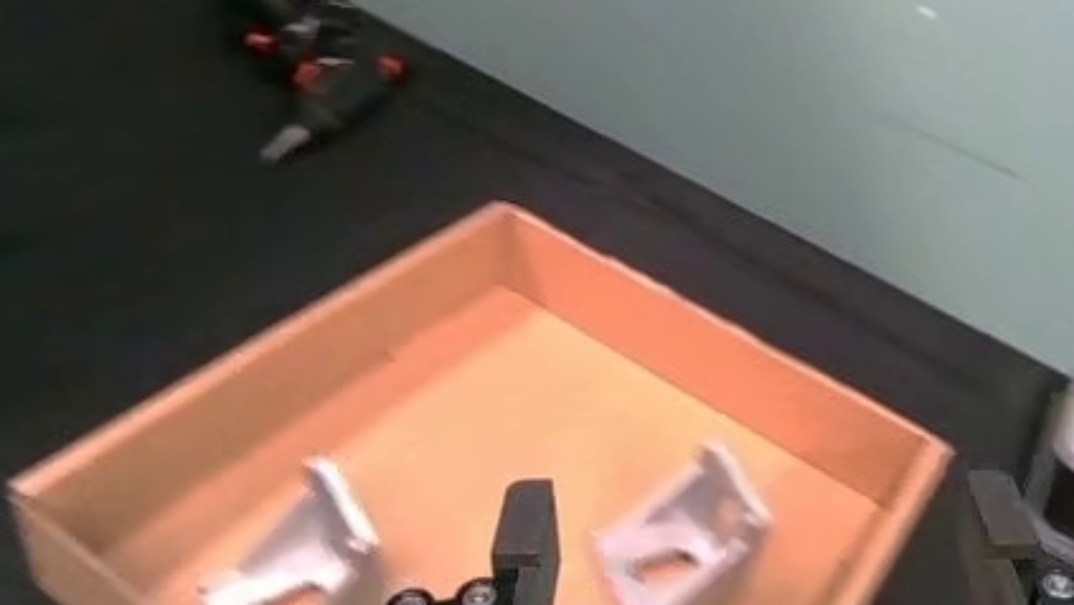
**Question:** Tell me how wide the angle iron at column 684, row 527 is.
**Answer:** The angle iron at column 684, row 527 is roughly 0.037m across.

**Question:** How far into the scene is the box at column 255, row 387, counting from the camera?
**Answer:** The box at column 255, row 387 sits 0.323m from the camera.

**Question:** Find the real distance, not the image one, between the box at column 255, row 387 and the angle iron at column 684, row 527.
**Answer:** distance from the box at column 255, row 387 to the angle iron at column 684, row 527 is roughly 0.147m

